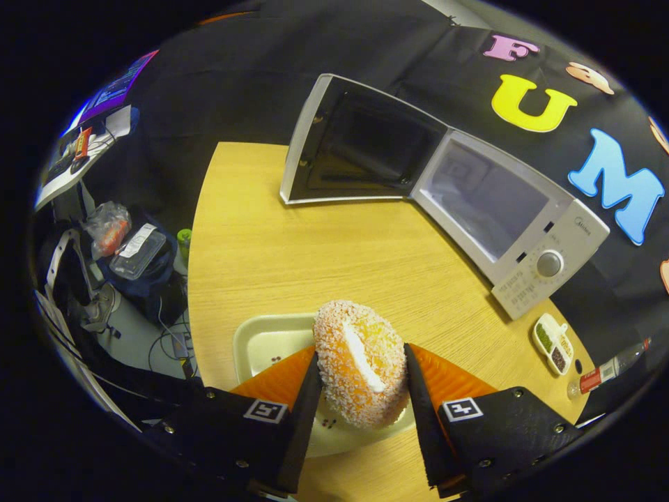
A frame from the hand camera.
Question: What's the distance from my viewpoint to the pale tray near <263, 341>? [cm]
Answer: Approximately 18.4 centimetres

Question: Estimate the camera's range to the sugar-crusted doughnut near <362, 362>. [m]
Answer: Approximately 0.104 metres

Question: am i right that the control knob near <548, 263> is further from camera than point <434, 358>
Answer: Yes

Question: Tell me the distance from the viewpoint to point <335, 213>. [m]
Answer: Approximately 0.373 metres

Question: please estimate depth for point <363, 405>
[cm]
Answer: Approximately 8.7 centimetres

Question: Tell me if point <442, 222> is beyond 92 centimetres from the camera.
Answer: No

